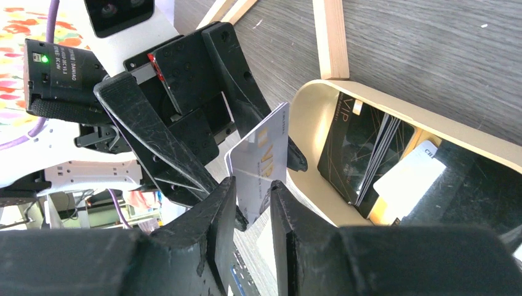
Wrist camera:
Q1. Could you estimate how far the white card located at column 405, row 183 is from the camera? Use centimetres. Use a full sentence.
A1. In this image, the depth of the white card located at column 405, row 183 is roughly 17.9 centimetres.

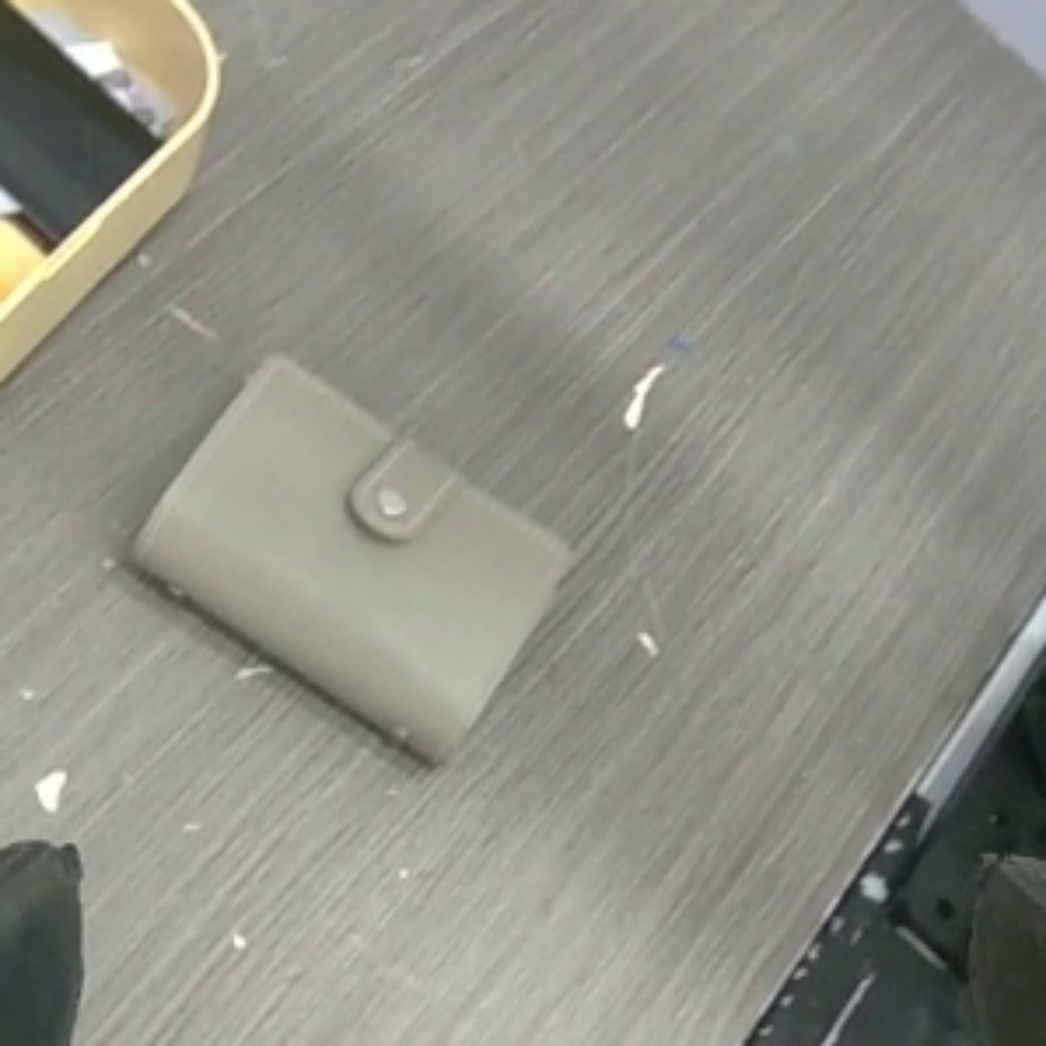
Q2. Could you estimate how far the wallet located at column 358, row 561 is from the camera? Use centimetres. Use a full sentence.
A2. In this image, the depth of the wallet located at column 358, row 561 is roughly 41.8 centimetres.

